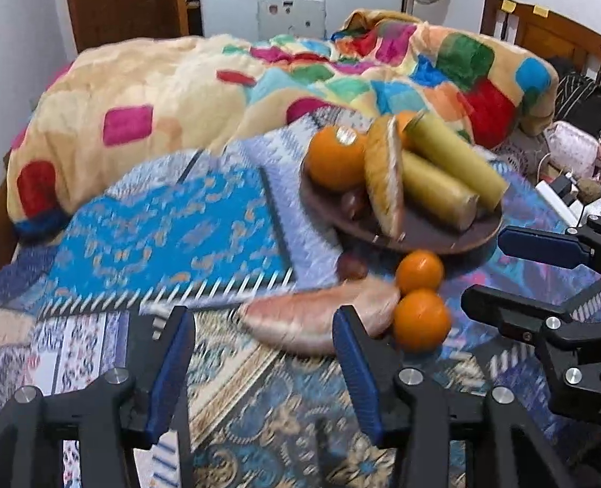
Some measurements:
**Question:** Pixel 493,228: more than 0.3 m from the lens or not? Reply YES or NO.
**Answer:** NO

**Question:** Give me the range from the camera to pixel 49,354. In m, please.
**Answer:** ~0.166 m

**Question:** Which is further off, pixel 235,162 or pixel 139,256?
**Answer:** pixel 235,162

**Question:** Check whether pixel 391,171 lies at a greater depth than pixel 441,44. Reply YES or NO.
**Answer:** NO

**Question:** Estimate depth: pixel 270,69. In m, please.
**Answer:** ~0.573 m

